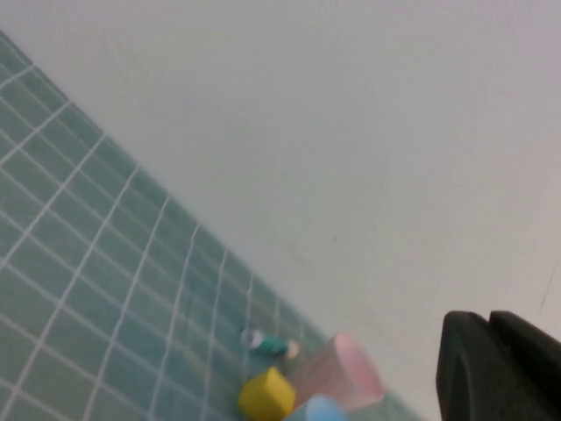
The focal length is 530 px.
Query: Relative to the camera, is the small green-and-white tube at x=266, y=343 farther off than the yellow block at x=266, y=395? Reply YES or NO.
Result: YES
Query: What depth does the camera see the spot at pixel x=159, y=215 at? Measure in m. No need to be exact.
Result: Depth: 0.56 metres.
Query: Can you tell if the spot at pixel x=255, y=397 is closer to the camera than the spot at pixel x=427, y=93? Reply YES or NO.
Result: YES
Query: Work out how far the spot at pixel x=413, y=87 is from the camera's viewpoint. Measure in m. No need to be exact.
Result: Maybe 0.57 metres.
Query: Calculate the distance from the spot at pixel x=255, y=397 to the spot at pixel x=413, y=87. Measure in m. No need to be exact.
Result: Approximately 0.35 metres.
Query: The spot at pixel x=359, y=364 — depth? Measure in m. No need to be exact.
Result: I'd estimate 0.53 metres.
Query: What's the range from the camera to the spot at pixel x=205, y=174? Measure in m. No need to be exact.
Result: Looks like 0.61 metres.
